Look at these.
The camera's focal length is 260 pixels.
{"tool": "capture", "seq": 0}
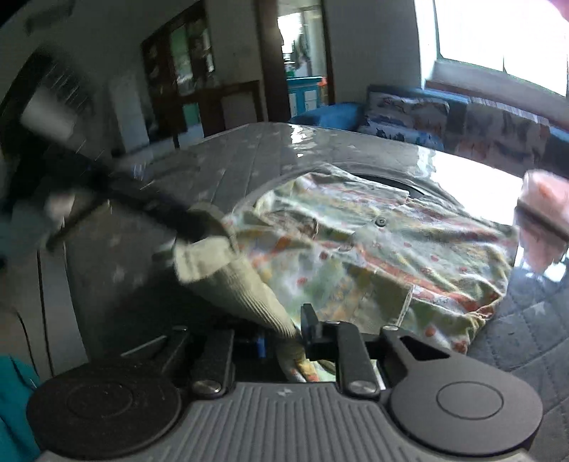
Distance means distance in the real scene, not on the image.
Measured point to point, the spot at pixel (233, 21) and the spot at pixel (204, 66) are 92.1 cm apart.
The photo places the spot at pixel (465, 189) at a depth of 35.2 cm.
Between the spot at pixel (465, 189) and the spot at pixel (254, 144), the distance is 48.3 cm.
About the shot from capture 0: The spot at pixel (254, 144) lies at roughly 62.0 cm from the camera.
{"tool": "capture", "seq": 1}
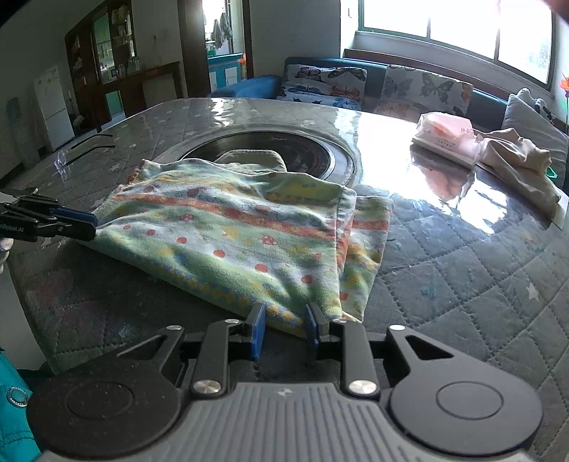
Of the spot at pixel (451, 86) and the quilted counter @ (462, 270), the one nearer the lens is the quilted counter @ (462, 270).
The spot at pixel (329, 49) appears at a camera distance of 160.6 cm.
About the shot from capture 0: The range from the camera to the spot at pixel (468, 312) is 17.7 cm.
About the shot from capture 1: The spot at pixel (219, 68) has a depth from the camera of 281.8 cm.
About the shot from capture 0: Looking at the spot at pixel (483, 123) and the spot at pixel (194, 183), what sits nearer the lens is the spot at pixel (194, 183).
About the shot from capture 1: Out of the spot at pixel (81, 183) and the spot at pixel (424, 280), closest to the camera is the spot at pixel (424, 280).
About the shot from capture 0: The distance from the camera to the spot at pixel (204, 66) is 289.4 cm.
